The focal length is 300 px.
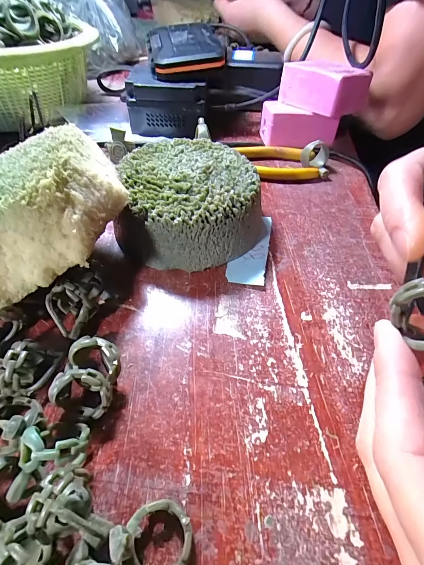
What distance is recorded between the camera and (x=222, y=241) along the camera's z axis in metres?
0.20

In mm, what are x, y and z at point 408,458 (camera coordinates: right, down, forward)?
(51, 45, 78)

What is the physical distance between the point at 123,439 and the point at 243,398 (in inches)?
2.38

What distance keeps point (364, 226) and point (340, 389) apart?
0.464 feet

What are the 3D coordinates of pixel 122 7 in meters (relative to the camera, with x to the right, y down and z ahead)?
(-0.134, -0.414, 0.453)

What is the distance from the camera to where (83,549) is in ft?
0.36

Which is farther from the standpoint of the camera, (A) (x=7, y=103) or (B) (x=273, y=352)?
(A) (x=7, y=103)

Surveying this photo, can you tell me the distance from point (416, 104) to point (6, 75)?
1.312 feet

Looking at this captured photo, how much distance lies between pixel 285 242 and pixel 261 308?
6.5 centimetres

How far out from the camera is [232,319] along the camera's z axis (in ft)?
0.60

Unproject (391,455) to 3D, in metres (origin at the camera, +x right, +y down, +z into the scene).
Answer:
(0.048, 0.046, 0.081)

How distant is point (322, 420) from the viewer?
0.480ft

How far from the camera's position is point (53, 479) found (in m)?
0.11

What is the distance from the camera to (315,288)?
199mm

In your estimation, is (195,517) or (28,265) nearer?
(195,517)

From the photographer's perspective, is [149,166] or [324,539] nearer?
[324,539]

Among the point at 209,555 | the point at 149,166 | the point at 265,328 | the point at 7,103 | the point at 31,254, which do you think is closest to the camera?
the point at 209,555

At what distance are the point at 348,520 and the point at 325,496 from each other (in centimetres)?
1.1

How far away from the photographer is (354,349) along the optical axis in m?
0.17

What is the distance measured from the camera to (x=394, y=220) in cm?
11.3

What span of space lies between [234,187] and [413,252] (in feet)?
0.39

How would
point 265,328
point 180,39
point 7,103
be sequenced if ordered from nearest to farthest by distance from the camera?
point 265,328 < point 7,103 < point 180,39

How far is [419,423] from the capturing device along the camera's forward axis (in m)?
0.08
